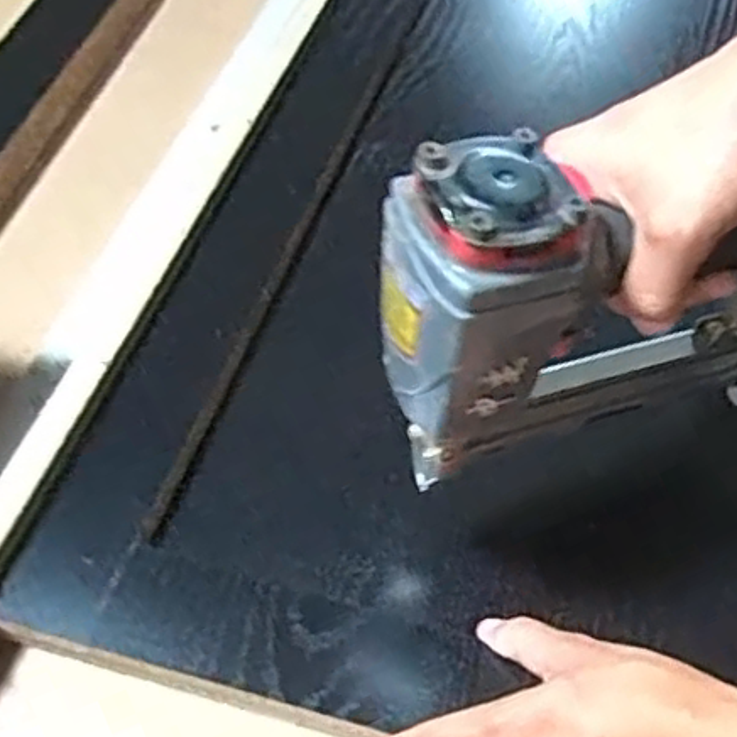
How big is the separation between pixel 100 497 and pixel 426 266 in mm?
255

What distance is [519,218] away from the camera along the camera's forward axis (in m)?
0.31

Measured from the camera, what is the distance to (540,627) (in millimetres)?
428

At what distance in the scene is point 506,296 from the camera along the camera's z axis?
31.9 cm

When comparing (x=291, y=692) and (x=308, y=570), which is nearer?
(x=291, y=692)

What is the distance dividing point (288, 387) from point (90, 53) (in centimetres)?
31.2

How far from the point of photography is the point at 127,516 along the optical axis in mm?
497

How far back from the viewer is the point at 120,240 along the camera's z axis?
610mm

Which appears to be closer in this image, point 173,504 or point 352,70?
point 173,504

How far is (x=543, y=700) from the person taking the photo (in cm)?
38.7

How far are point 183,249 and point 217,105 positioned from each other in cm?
14.4

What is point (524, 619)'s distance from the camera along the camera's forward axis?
0.43 meters

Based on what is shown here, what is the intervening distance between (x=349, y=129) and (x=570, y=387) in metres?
0.32

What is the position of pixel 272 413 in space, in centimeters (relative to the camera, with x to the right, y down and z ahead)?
(-5.3, 2.6, 54.9)

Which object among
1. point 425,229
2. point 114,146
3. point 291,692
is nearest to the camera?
point 425,229

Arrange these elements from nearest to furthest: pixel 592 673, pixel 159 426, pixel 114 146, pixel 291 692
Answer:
pixel 592 673, pixel 291 692, pixel 159 426, pixel 114 146

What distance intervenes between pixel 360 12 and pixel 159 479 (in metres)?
0.40

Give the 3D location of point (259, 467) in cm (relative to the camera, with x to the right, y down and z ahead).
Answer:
(-5.8, 5.4, 52.7)

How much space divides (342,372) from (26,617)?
0.22 m

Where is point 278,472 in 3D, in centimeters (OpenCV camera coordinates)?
(-4.8, 5.7, 52.6)

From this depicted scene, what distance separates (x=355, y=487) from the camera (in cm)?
52.3

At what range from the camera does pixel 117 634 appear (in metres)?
0.45

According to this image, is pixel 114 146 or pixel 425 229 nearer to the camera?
pixel 425 229
